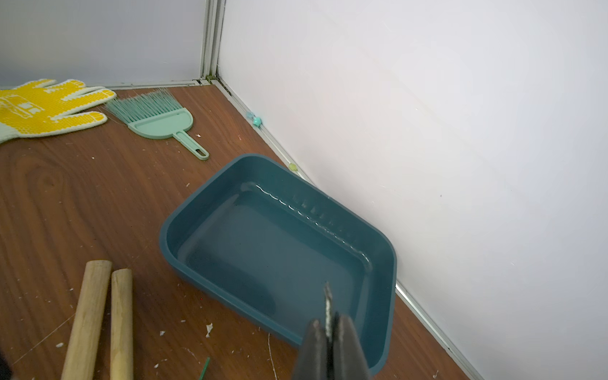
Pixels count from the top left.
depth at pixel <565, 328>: 0.326 metres
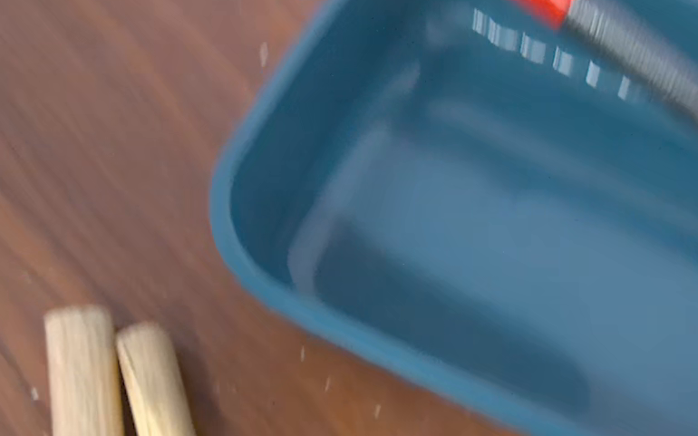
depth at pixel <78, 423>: 0.277 metres
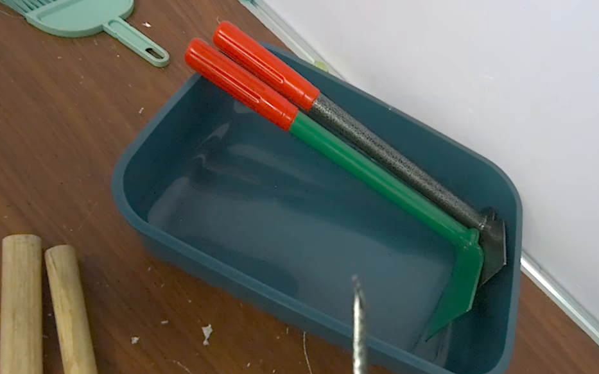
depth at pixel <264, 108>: 0.422 metres
